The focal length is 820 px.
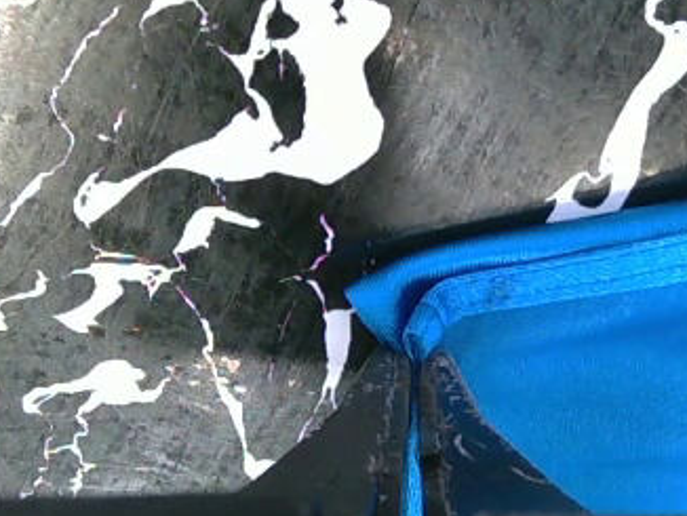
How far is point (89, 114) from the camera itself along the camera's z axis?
0.125 meters

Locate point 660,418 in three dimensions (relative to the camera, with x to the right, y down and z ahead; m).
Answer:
(0.067, 0.034, 0.167)

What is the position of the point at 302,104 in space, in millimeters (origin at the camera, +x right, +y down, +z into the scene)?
(-6, -24, 128)

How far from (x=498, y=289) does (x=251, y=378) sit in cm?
4.7

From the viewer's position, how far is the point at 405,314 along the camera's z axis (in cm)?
14.3

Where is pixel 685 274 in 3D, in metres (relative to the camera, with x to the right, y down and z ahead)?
(0.064, 0.003, 0.148)

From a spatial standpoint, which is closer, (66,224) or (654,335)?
(66,224)

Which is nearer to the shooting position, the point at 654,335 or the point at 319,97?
the point at 319,97

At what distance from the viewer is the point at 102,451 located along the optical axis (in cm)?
15.1

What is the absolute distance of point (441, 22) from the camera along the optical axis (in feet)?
0.411

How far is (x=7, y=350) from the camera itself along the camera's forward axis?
0.140 metres

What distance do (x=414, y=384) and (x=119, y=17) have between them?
0.226 feet

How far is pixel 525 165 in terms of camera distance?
13.8 cm

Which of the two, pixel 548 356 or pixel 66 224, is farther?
pixel 548 356

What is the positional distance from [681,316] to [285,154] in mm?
84

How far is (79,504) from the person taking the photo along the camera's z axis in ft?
0.119

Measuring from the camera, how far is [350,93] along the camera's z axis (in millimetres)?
128

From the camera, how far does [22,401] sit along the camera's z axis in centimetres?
14.5

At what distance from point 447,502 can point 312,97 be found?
0.070 meters

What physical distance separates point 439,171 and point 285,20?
0.035 metres

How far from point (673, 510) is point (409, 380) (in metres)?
0.093
